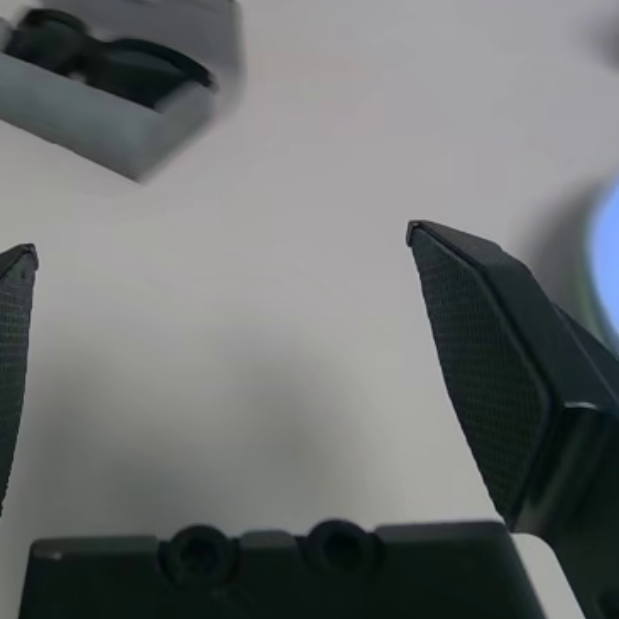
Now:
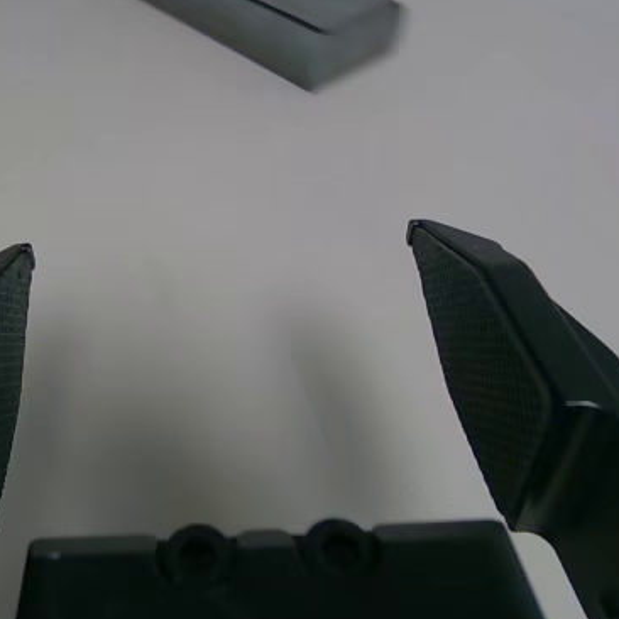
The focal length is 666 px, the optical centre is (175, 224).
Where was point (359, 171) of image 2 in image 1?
[188, 258]
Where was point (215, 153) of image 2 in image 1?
[51, 264]
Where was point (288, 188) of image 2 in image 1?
[121, 290]
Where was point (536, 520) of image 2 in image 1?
on the gripper
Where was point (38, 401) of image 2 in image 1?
out of view
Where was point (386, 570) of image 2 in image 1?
on the gripper
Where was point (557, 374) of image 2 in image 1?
on the gripper
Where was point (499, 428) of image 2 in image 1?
on the gripper
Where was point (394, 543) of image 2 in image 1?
on the gripper
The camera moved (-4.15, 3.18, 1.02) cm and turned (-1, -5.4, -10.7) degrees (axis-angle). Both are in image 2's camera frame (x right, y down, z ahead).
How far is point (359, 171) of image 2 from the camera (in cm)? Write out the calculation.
In image 1: (188, 258)
Lens distortion: small
Corrected for the turn = (188, 258) rotated by (1, 5.4, 10.7) degrees = (245, 254)
Shift in x = 245 − 359 = -114 px
Pixels from centre = 245 − 175 = 70 px
Depth = (focal length × move right − pixels from centre × move ahead) / shift = (666 × (-4.15) − 70 × 1.02) / (-114) = (-2763.9 − 71.4) / (-114) = -2835.3 / (-114) = 24.9 cm
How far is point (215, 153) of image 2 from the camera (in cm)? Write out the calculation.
In image 1: (51, 264)
Lens distortion: small
Corrected for the turn = (51, 264) rotated by (1, 5.4, 10.7) degrees = (111, 234)
Shift in x = 111 − 215 = -104 px
Pixels from centre = 111 − 175 = -64 px
Depth = (focal length × move right − pixels from centre × move ahead) / shift = (666 × (-4.15) − (-64) × 1.02) / (-104) = (-2763.9 − (-65.28)) / (-104) = -2698.62 / (-104) = 25.9 cm
